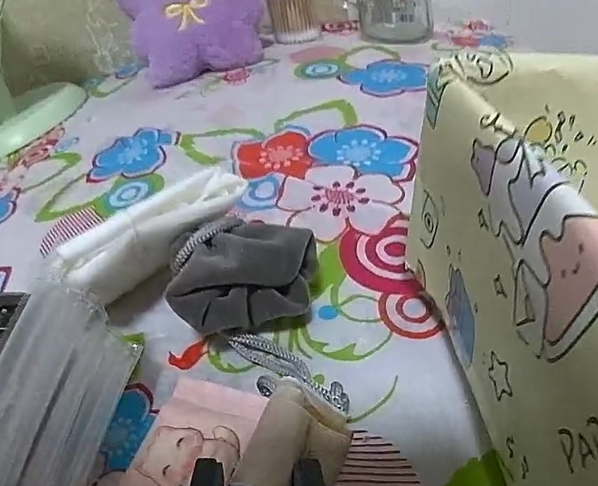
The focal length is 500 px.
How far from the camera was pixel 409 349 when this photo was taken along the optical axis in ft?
0.604

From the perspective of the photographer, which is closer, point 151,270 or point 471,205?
point 471,205

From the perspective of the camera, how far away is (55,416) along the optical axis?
12.7cm

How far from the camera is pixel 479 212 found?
0.123m

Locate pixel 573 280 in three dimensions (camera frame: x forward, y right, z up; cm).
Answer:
(8.1, 5.0, -0.4)

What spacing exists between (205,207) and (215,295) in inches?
1.73

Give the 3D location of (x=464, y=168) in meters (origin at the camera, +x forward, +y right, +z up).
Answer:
(0.127, 0.044, 0.021)

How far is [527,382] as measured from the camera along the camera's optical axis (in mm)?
106

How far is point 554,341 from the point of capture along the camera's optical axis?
91 mm

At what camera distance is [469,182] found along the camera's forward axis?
126 millimetres

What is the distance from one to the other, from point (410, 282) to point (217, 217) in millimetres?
87

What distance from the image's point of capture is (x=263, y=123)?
1.191ft

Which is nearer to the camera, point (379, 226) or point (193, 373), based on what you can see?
point (193, 373)

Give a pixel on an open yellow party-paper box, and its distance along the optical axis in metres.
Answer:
(582, 322), 0.079 metres

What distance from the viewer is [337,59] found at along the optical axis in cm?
45.9

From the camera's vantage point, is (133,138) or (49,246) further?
(133,138)

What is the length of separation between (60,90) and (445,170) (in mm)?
509

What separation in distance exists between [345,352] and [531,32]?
644mm
